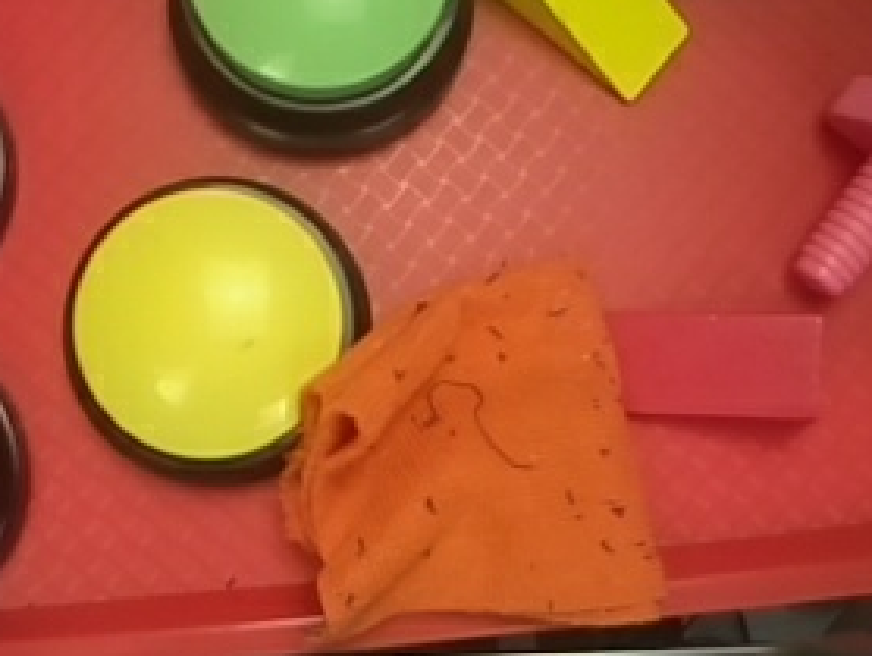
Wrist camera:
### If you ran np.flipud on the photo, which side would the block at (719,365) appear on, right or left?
right

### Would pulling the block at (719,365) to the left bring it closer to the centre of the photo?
yes

